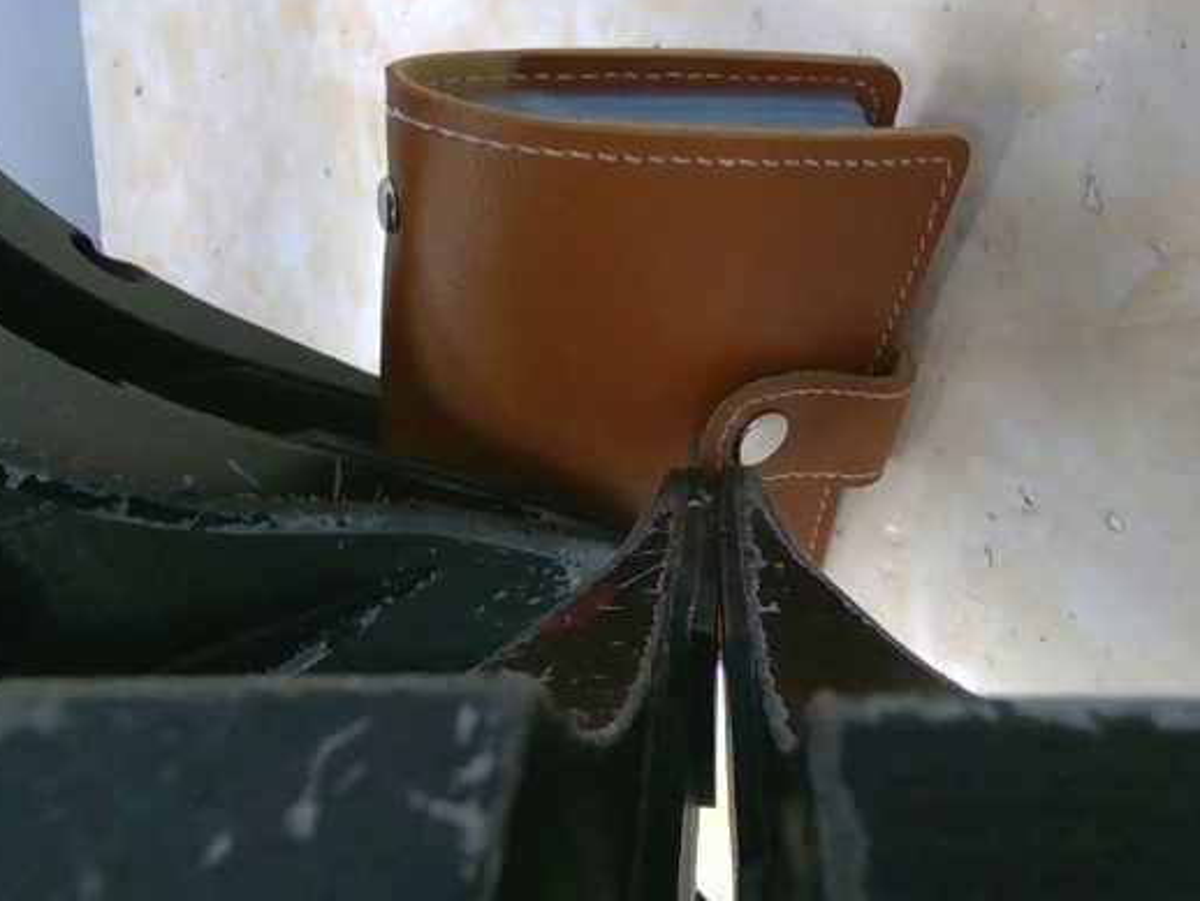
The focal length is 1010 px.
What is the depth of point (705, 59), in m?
0.133
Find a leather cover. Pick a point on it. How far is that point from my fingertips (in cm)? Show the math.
Where the fingertips would meet: at (717, 490), depth ~ 14.9 cm
Leather cover: at (652, 276), depth ~ 12.5 cm
Forward = object depth - fingertip depth = 12.5 - 14.9 = -2.4 cm
Right of the fingertips ~ -0.7 cm
Down from the fingertips ~ -3.0 cm
Distance = sqrt(forward**2 + right**2 + down**2) = sqrt((-2.4)**2 + (-0.7)**2 + (-3.0)**2) = 3.9 cm
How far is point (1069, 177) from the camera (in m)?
0.139
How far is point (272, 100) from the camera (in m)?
0.330
